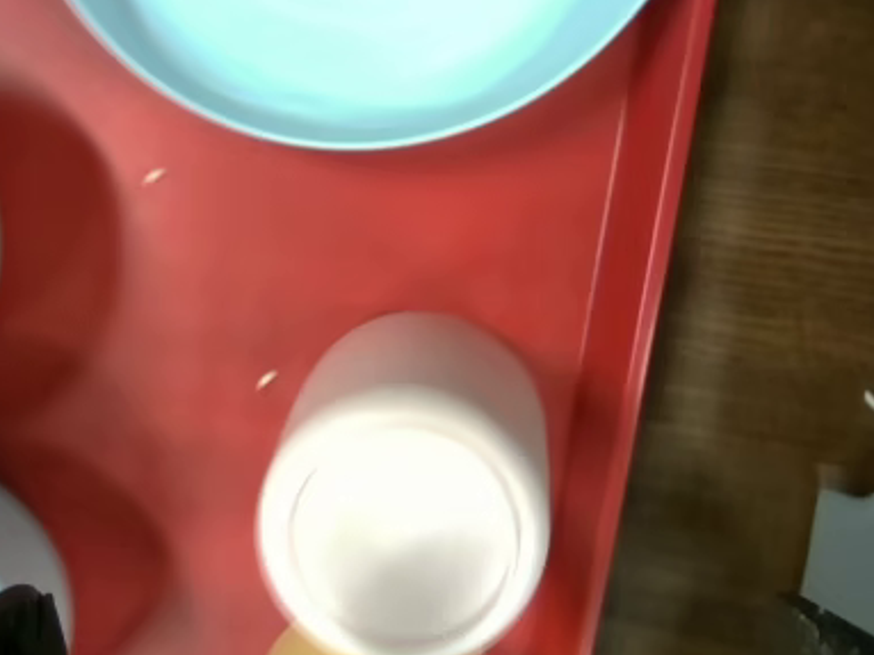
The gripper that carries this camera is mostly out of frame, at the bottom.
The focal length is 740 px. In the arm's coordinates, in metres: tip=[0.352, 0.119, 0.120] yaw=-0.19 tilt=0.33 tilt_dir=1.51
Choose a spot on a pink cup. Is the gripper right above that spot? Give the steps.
Pink cup: at (407, 505)
Going straight down, the gripper lands at: (412, 512)
Error right in the image ≈ 0.000 m
Error up in the image ≈ 0.002 m
Image right, in the arm's axes = (cos(yaw), sin(yaw)) = (cos(-0.19), sin(-0.19)) = (0.982, -0.189)
Image up, in the arm's axes = (-sin(yaw), cos(yaw)) = (0.189, 0.982)
Move = error right × image right + error up × image up = 0.000 × (0.982, -0.189) + 0.002 × (0.189, 0.982) = (0.000, 0.002) m
Target = tip + move = (0.352, 0.119) + (0.000, 0.002) = (0.352, 0.121) m
Distance to move = √(0.000² + 0.002²) = 0.002 m
Lined up (within 0.02 m)? 0.002 < 0.02, so yes
